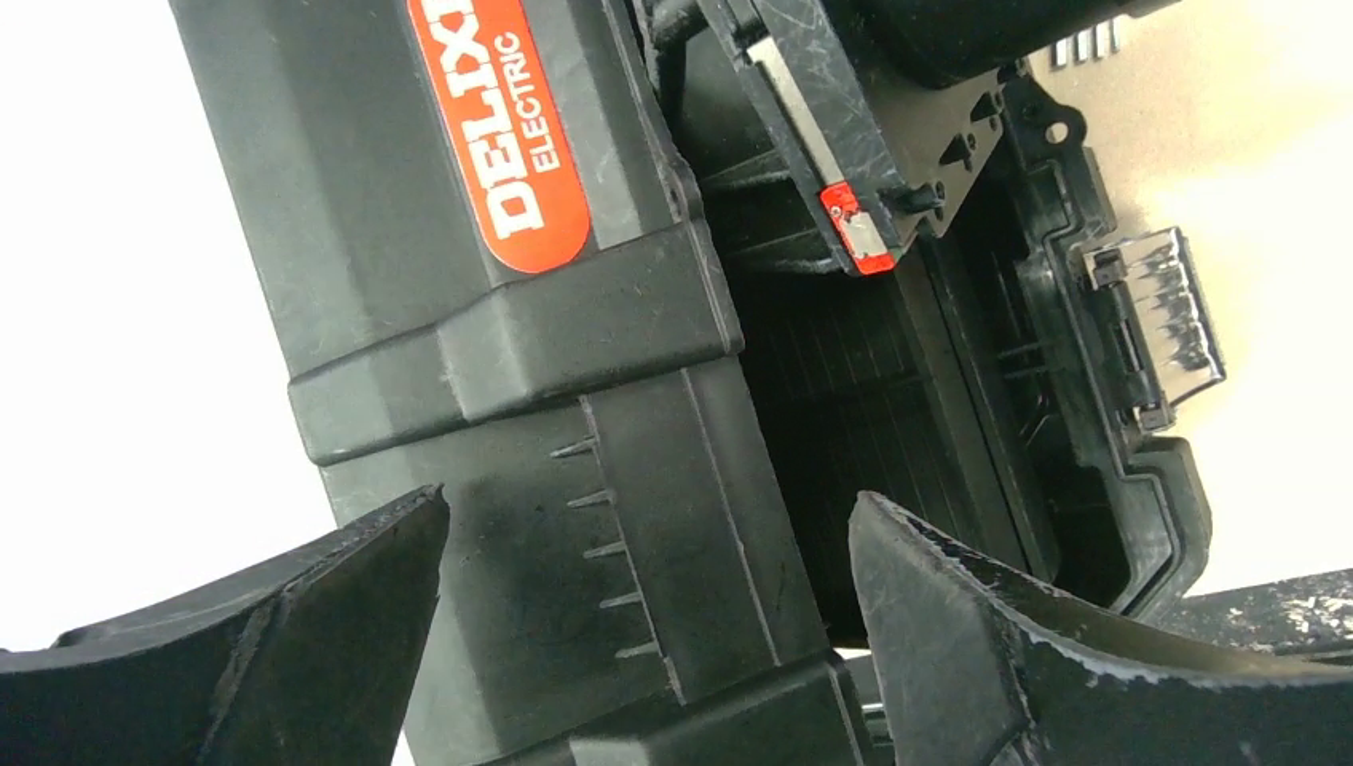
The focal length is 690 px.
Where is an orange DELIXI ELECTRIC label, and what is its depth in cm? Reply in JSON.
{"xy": [476, 43], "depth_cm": 16.2}
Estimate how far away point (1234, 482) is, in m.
0.30
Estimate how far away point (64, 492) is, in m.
0.46
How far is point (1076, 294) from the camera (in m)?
0.23
